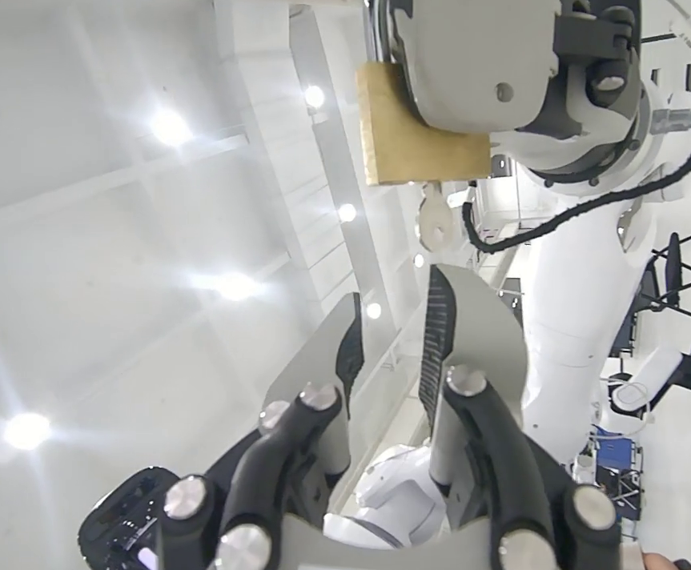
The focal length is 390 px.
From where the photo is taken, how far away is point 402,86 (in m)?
0.110

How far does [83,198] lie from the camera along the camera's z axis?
260.9 cm

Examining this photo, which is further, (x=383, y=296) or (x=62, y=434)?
(x=383, y=296)

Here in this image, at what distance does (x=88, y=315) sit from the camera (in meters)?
2.632

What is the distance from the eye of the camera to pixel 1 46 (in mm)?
2216

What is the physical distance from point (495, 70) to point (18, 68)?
3.242 m

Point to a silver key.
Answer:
(435,222)

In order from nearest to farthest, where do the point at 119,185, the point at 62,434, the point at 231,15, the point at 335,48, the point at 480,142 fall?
the point at 480,142, the point at 62,434, the point at 119,185, the point at 231,15, the point at 335,48

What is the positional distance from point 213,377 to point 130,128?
81.06 inches

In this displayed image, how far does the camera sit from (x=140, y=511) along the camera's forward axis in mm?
612

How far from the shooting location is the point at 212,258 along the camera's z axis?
337.6 cm

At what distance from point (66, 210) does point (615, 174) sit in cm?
307.5

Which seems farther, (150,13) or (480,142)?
(150,13)

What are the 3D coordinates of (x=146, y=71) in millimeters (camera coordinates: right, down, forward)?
(-1479, -1604, 2897)

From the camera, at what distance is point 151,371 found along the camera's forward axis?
2.956 metres

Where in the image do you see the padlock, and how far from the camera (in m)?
(407, 135), 0.111 m

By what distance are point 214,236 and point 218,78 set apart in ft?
4.471

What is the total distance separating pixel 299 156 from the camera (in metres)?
3.889

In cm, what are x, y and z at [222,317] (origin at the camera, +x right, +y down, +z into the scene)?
(-105.8, 27.3, 344.9)
